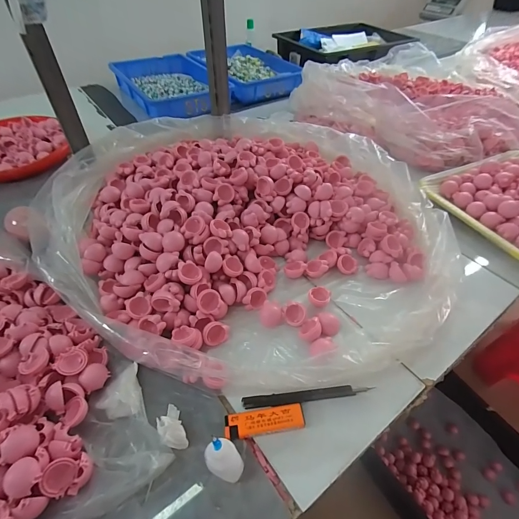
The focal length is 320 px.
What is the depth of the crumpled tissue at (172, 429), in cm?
31.9
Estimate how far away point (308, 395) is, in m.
0.341
